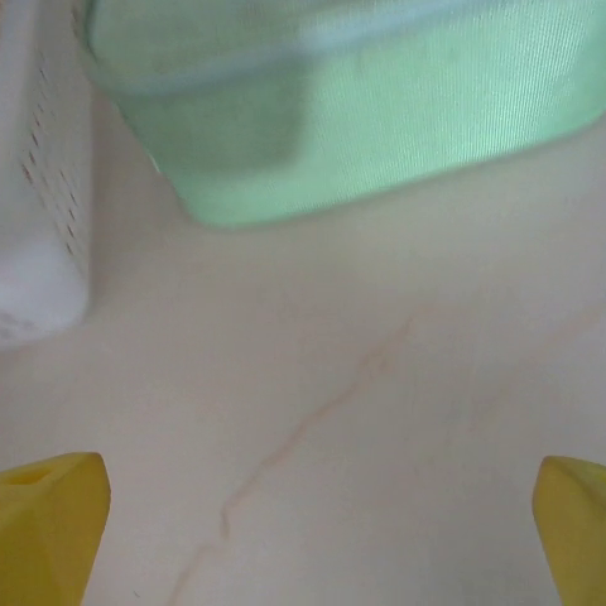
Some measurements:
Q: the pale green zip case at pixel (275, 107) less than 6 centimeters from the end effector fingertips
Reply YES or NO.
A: NO.
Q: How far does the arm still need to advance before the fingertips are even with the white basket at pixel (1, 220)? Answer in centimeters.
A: 9.7
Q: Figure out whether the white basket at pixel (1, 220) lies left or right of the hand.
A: left
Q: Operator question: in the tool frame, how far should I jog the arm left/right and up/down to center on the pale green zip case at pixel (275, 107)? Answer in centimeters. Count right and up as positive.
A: -1.7, 5.4
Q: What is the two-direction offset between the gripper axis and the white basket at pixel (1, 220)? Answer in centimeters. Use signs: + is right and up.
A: -11.2, 2.1
